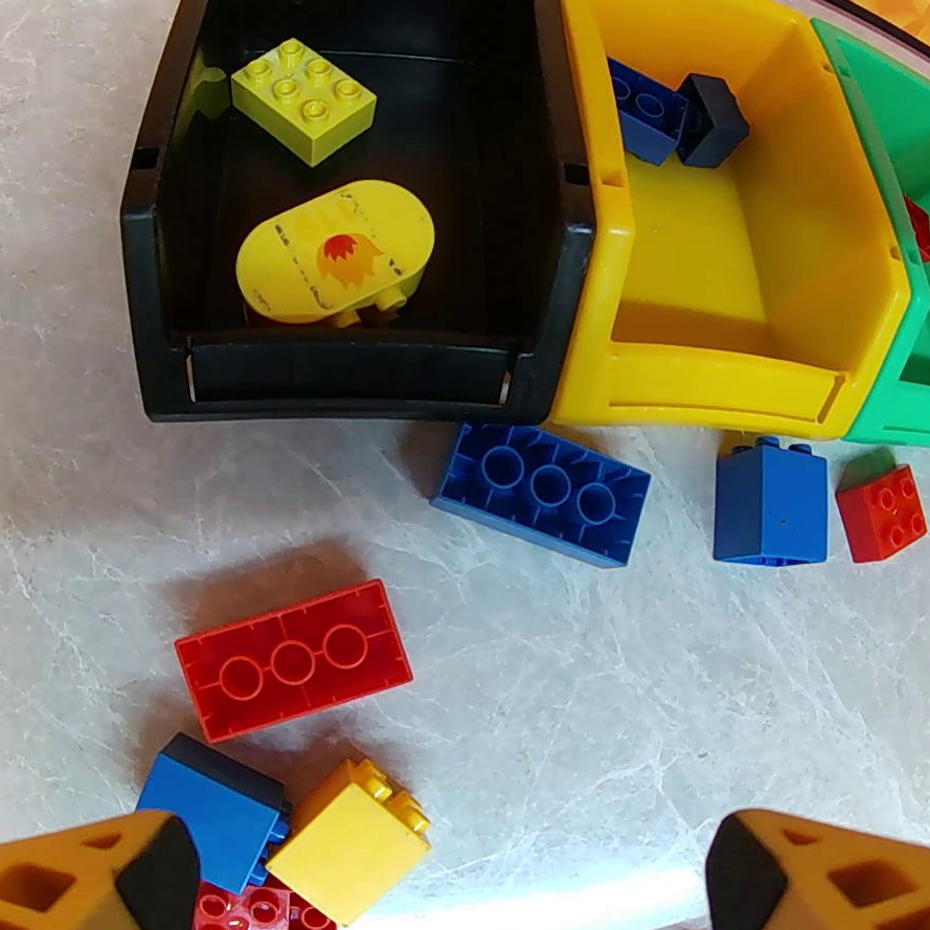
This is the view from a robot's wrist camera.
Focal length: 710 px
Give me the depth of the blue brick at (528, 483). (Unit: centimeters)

21.5 cm

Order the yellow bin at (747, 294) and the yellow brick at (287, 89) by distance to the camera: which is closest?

the yellow brick

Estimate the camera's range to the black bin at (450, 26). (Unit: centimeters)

23.3 cm

